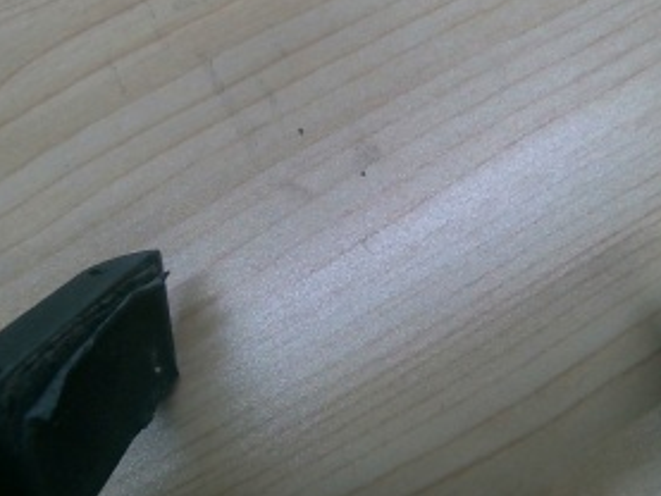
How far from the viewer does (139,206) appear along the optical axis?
0.361 feet

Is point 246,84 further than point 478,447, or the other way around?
point 246,84

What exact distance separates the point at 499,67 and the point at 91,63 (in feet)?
0.30

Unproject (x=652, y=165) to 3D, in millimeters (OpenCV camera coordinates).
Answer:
(67, -17, 103)

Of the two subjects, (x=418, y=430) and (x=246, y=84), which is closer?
(x=418, y=430)

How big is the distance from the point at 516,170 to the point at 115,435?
8.6cm

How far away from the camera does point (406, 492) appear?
9.2 cm

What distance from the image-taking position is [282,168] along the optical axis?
109 mm

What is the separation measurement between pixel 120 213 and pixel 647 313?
0.352ft

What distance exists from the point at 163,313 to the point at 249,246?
2.5 centimetres

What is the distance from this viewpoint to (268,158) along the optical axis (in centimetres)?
11.0

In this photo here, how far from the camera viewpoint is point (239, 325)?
10.2cm

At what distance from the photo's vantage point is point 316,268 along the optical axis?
103mm

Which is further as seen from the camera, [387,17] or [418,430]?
[387,17]

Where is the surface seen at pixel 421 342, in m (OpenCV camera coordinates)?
(0.017, 0.018, 0.098)

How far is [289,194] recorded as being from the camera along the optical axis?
0.354 ft

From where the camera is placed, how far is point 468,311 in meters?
0.10

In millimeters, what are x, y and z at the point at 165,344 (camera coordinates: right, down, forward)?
(-27, 16, 89)

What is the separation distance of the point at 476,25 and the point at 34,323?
104 millimetres

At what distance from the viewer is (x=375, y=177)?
10.7 centimetres
